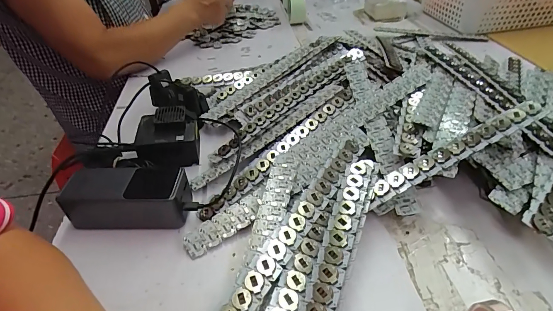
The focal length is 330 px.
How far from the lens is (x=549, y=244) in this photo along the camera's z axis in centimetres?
33.8

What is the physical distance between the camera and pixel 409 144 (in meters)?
0.387

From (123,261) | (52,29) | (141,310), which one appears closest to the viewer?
(141,310)

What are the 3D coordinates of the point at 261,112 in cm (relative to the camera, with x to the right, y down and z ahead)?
(-2.2, -6.1, 47.8)

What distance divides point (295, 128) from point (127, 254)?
0.252 meters

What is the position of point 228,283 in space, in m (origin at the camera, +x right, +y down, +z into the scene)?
(-0.047, 0.124, 0.319)

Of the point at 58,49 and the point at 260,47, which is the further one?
the point at 260,47

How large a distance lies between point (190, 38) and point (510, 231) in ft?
2.546

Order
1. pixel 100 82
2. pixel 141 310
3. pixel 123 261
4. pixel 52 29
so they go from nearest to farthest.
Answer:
pixel 141 310 < pixel 123 261 < pixel 52 29 < pixel 100 82

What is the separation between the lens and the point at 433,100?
43.1cm

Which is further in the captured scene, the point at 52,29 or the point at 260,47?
the point at 260,47

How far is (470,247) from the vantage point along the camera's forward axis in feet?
1.122

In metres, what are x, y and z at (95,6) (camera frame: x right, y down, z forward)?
(-0.375, -0.308, 0.684)

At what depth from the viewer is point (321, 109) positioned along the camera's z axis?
18.07 inches

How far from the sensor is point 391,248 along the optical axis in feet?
1.195

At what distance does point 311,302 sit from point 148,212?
196 mm

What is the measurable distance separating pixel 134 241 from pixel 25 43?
572mm

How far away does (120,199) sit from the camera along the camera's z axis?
1.144 ft

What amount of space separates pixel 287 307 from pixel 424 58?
424mm

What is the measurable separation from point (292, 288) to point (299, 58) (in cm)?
40.8

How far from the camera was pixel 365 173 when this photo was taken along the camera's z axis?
0.366 meters

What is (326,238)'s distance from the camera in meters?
0.323

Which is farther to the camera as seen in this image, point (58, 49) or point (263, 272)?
point (58, 49)
